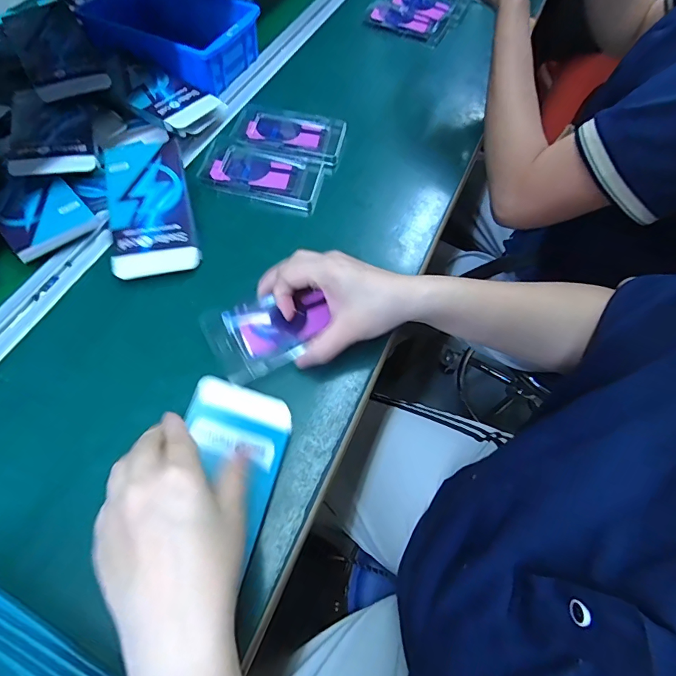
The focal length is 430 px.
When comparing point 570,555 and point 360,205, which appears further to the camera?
point 360,205

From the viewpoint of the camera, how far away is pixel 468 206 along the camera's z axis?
2.785ft

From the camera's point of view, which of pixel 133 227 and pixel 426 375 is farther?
pixel 426 375

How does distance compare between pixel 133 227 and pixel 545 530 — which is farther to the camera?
pixel 133 227

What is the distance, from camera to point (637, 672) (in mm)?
182

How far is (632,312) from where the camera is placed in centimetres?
31.3

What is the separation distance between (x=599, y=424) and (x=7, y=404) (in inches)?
16.84

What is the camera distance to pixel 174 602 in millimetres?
214

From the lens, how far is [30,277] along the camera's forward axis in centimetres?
40.8

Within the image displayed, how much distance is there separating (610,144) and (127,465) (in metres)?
0.457

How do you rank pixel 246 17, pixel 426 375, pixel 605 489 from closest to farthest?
pixel 605 489 → pixel 246 17 → pixel 426 375

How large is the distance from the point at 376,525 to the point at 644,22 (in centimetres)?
81.4

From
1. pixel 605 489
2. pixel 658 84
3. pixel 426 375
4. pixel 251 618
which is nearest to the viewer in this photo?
pixel 605 489

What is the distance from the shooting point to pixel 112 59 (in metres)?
0.509

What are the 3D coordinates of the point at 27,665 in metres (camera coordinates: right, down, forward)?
(-0.169, 0.178, 0.234)

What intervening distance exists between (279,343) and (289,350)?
1.2 cm

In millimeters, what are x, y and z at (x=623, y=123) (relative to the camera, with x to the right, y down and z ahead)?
(240, -181, 362)

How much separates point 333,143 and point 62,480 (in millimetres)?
447

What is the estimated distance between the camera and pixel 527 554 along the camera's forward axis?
255 millimetres

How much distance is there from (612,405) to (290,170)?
39.2 centimetres

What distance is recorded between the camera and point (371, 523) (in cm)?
52.7

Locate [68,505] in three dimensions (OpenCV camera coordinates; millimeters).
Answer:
(-196, 122, 312)

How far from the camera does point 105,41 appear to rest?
0.531 m
